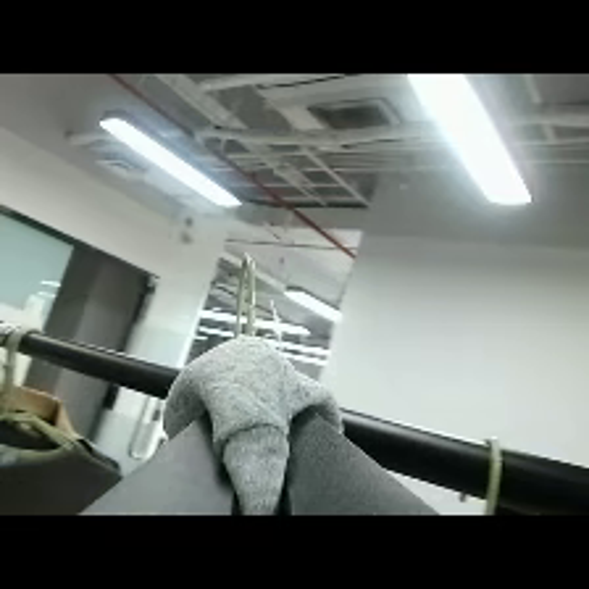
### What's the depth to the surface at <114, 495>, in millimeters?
around 145 millimeters

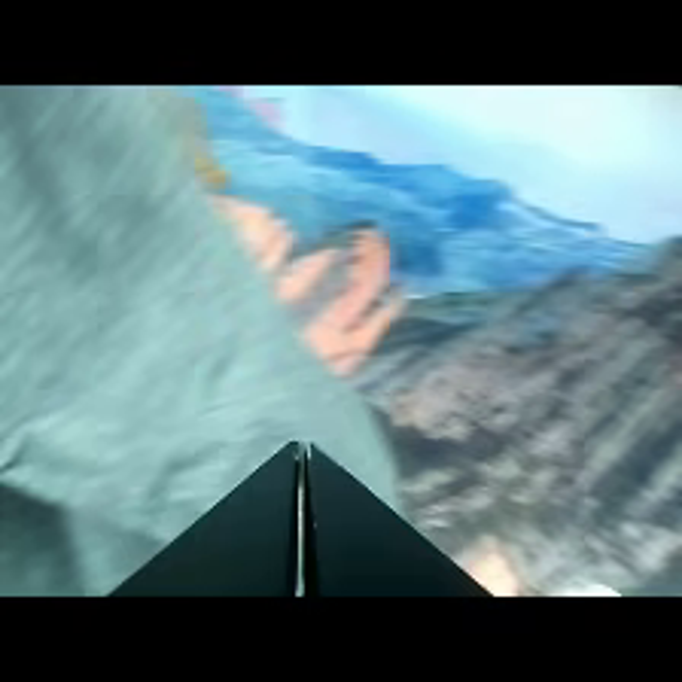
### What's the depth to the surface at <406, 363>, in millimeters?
around 636 millimeters

